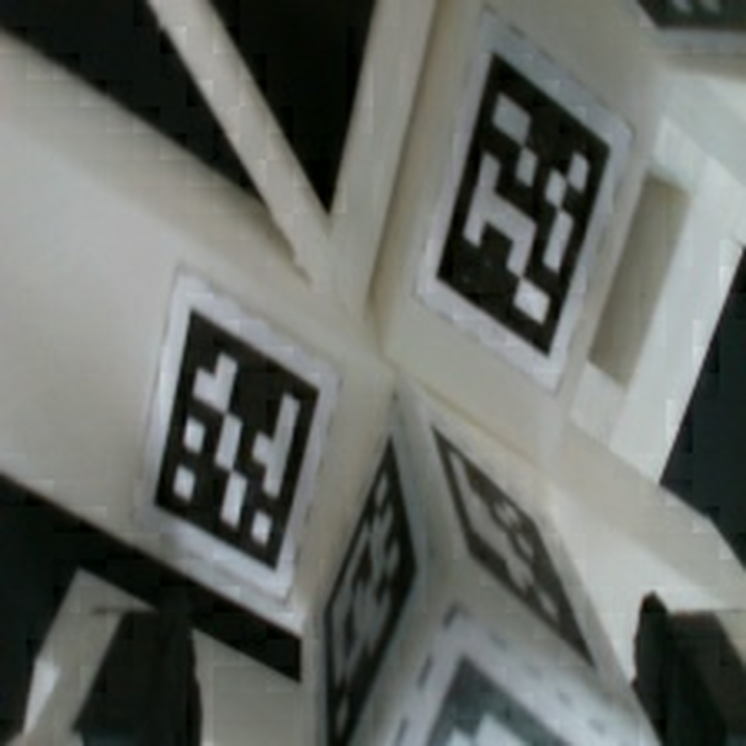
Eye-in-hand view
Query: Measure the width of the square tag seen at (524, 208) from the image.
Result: 2.4cm
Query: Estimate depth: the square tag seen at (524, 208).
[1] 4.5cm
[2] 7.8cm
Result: [2]
